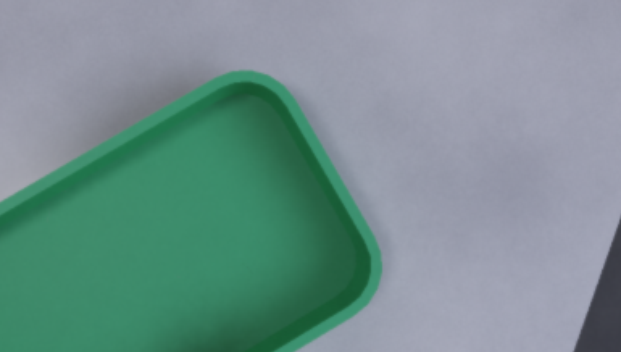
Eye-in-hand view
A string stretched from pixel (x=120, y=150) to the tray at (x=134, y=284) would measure 4 cm.
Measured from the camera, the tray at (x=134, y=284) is 21 cm away.
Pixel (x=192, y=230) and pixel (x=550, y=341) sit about 12 cm from each other.
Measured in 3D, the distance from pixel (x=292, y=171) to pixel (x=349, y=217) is 3 cm.
